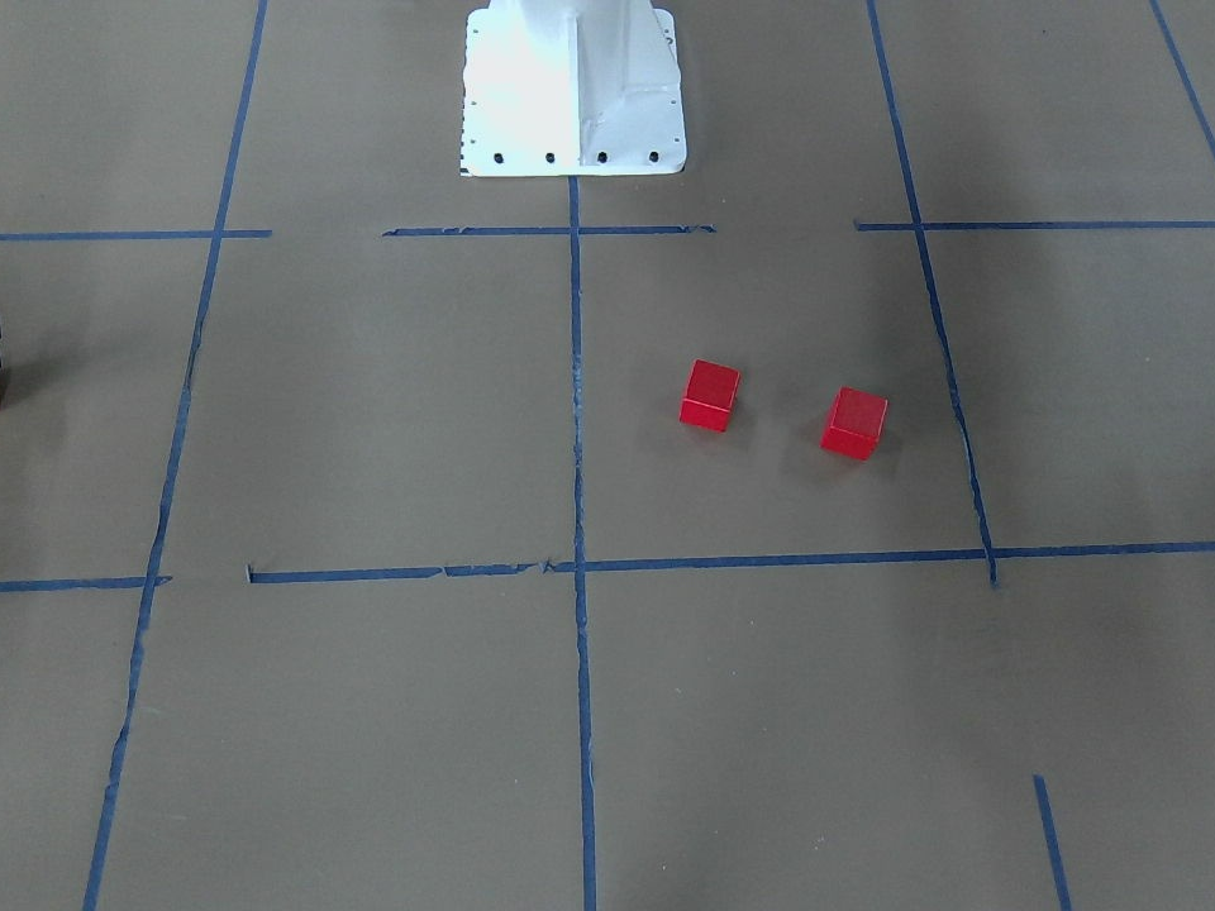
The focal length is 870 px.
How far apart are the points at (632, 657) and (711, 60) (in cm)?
76.8
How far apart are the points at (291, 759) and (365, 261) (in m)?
0.525
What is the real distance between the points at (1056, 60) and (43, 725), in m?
1.357
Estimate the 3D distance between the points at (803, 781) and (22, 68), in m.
1.207
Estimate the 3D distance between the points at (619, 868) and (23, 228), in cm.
92.4
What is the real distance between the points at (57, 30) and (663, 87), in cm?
75.2
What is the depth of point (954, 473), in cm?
89.0
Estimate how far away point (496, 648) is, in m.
0.801
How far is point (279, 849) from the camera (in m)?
0.725
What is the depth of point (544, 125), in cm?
104.0
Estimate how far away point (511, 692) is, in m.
0.783
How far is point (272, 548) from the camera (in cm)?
82.9
